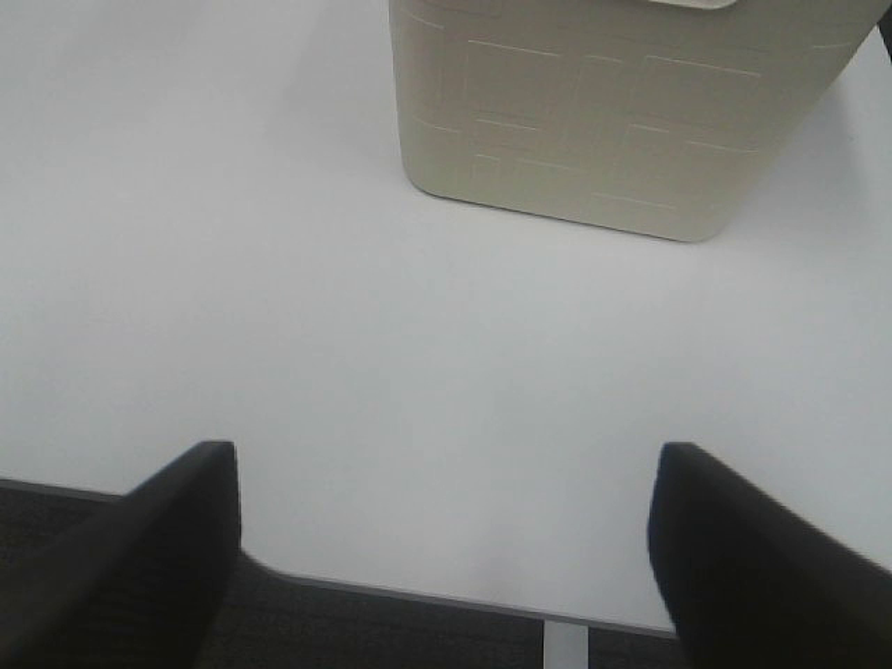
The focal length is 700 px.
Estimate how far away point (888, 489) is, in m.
0.383
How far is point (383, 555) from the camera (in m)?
0.343
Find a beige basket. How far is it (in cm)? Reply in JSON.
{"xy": [615, 127], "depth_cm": 39.5}
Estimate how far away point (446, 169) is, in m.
0.452
